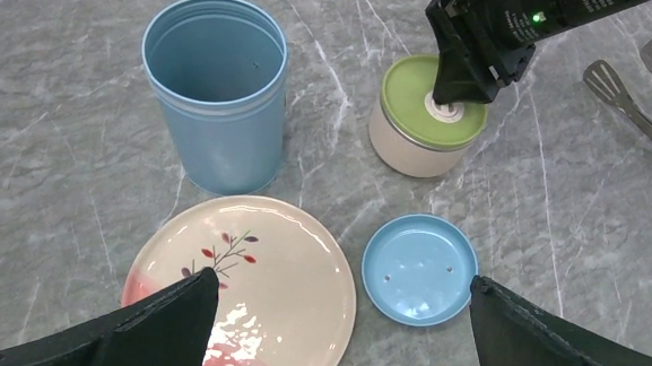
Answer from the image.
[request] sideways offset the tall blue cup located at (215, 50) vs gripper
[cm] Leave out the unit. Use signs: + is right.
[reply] -12.8
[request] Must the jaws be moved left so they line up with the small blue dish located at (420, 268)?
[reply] no
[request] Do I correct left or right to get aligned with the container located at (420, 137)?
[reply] right
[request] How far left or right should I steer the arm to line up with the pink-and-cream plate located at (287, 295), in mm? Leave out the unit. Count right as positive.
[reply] -65
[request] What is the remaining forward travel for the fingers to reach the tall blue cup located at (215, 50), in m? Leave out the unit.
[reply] 0.294
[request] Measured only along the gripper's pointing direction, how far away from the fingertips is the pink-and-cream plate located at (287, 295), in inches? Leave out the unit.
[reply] 5.5
